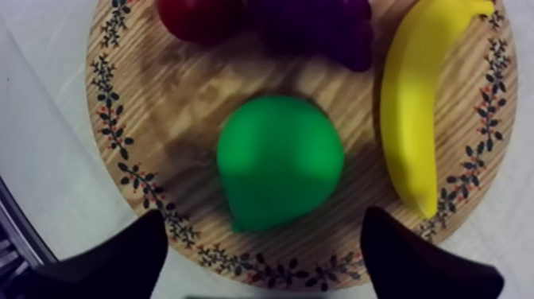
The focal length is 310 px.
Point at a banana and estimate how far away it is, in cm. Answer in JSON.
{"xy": [414, 104], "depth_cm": 14.8}
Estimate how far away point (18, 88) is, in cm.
20.5
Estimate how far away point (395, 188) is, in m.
0.171
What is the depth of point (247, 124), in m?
0.139
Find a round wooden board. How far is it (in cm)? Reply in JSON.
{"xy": [191, 88], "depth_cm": 19.1}
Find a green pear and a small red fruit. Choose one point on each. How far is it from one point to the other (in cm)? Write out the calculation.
Green pear: pixel (278, 159), depth: about 13.8 cm
Small red fruit: pixel (195, 17), depth: about 15.0 cm
Difference across the image: about 8.7 cm
Depth difference = 15.0 - 13.8 = 1.2 cm
Distance = sqrt(difference across the image^2 + depth difference^2) = sqrt(8.7^2 + 1.2^2) = 8.8 cm
